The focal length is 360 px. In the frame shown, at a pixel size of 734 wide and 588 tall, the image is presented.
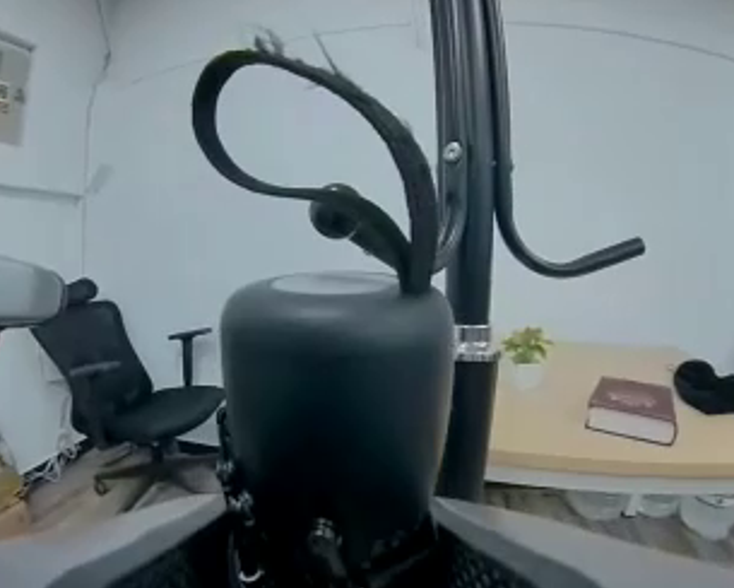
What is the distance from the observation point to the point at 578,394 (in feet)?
2.490

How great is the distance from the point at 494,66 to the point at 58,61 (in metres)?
2.308

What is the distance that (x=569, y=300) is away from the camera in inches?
56.10

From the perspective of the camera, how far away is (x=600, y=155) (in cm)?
136.6

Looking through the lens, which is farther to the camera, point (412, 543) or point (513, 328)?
point (513, 328)

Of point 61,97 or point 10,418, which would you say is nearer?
point 10,418

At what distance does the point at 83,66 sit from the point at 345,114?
1.550 metres

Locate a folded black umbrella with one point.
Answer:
[725, 391]

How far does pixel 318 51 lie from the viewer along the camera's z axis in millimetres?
1496

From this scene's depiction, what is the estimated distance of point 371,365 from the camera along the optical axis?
0.077 metres

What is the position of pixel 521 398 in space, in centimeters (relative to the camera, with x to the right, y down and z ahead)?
(33.7, 22.1, 74.2)

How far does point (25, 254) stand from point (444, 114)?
1.994 meters

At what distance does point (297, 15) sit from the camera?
149.2 centimetres

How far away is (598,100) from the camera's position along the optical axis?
4.421 feet

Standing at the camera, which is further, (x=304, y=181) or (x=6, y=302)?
(x=304, y=181)

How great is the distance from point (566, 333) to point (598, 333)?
14.2cm

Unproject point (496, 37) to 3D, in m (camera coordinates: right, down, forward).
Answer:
(0.094, -0.183, 0.229)

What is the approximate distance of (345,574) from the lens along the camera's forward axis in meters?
0.078
